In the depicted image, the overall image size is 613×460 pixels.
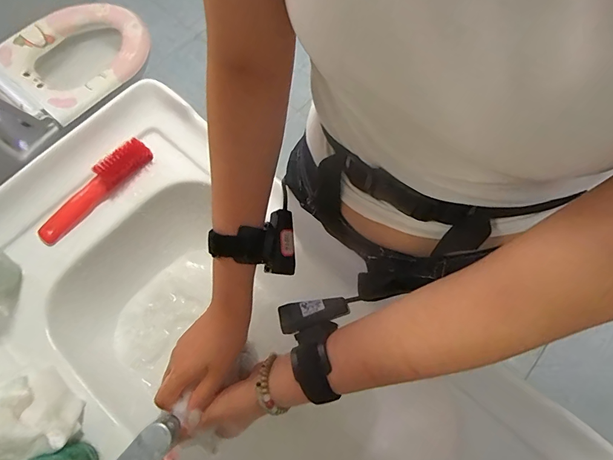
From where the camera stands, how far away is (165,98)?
56.4 centimetres

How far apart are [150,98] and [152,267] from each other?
26.0cm

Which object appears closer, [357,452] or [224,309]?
[224,309]

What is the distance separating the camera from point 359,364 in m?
0.319

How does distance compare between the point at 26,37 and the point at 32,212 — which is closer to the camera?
the point at 32,212

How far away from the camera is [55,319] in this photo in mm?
490

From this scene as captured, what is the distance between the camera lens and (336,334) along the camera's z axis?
0.357m

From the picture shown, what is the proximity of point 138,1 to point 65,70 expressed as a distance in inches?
37.92

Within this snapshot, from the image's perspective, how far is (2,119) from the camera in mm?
1061

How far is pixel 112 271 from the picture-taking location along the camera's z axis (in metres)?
0.550

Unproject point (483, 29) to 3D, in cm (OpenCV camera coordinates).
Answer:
(7.4, -8.5, 16.6)

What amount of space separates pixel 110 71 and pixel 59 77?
158 millimetres

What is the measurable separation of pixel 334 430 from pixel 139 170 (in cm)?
48.9

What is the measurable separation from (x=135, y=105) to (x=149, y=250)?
0.222m

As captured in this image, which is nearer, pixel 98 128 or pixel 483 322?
pixel 483 322

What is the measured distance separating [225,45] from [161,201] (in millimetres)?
314

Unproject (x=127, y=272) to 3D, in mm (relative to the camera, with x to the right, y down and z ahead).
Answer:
(-275, 65, 565)

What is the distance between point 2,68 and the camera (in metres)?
1.015

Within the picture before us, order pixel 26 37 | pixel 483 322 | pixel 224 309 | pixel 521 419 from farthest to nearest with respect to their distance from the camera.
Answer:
pixel 26 37
pixel 521 419
pixel 224 309
pixel 483 322

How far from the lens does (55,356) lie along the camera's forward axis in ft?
1.545

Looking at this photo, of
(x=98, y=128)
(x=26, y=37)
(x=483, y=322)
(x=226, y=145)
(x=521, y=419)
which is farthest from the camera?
(x=26, y=37)

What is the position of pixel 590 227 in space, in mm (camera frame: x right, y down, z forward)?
(147, -1, 208)

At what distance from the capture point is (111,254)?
0.539 metres
